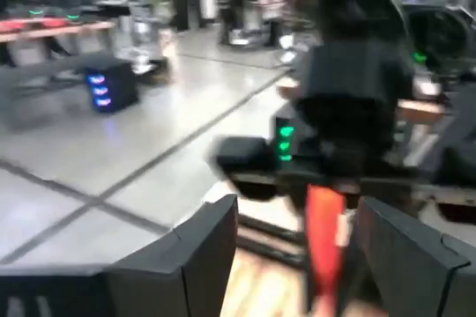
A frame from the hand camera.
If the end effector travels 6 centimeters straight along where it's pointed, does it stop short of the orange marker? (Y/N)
N

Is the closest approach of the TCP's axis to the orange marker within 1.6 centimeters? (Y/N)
N

